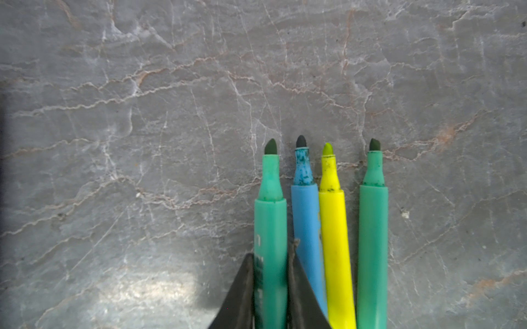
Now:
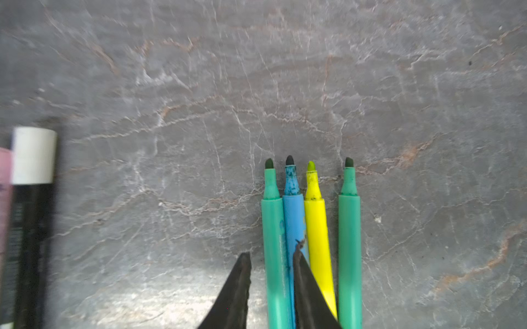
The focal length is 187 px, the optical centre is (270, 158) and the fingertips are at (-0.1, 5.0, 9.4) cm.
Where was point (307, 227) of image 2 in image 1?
[321, 225]
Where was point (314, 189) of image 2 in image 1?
[332, 178]
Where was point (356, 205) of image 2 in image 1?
[384, 198]
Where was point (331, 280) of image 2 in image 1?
[351, 287]
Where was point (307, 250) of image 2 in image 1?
[321, 253]
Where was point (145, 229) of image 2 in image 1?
[120, 226]
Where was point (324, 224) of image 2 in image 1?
[343, 221]
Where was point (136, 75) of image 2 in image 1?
[102, 28]
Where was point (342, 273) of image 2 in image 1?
[363, 279]
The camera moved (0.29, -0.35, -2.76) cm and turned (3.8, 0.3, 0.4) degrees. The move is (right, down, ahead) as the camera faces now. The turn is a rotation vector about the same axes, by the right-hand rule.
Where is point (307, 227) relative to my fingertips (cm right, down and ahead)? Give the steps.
Match in image 1: (321, 225)
Lens distortion: small
Without the rotation = (321, 225) rotated by (-3.8, -0.3, -0.4) degrees = (322, 239)
Parallax in x = 322 − 307 = 15 px
Pixels from centre = 322 − 270 = 52 px
Depth = (focal length × move right − pixels from centre × move ahead) / parallax = (187 × 0.29 − 52 × (-2.76)) / 15 = (54.23 − (-143.52)) / 15 = 197.75 / 15 = 13.2 cm
Right of the camera ≈ 2.6 cm
Down from the camera ≈ 4.6 cm
From the fingertips = (right, down, depth) − fingertips = (2.6, 4.6, 13.2) − (-0.1, 5.0, 9.4) = (2.7, -0.4, 3.8) cm
Between the fingers? no
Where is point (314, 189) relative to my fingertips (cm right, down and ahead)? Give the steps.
Match in image 1: (332, 178)
Lens distortion: small
Without the rotation = (332, 178) rotated by (-3.8, -0.3, -0.4) degrees = (332, 190)
Parallax in x = 332 − 314 = 18 px
Pixels from centre = 332 − 270 = 62 px
Depth = (focal length × move right − pixels from centre × move ahead) / parallax = (187 × 0.29 − 62 × (-2.76)) / 18 = (54.23 − (-171.12)) / 18 = 225.35 / 18 = 12.5 cm
Right of the camera = (x − centre x) × depth / focal length = (314 − 270) × 12.5 / 187 = 2.9 cm
Down from the camera = (y − centre y) × depth / focal length = (189 − 158) × 12.5 / 187 = 2.1 cm
From the fingertips = (right, down, depth) − fingertips = (2.9, 2.1, 12.5) − (-0.1, 5.0, 9.4) = (3.0, -2.9, 3.1) cm
Between the fingers? no
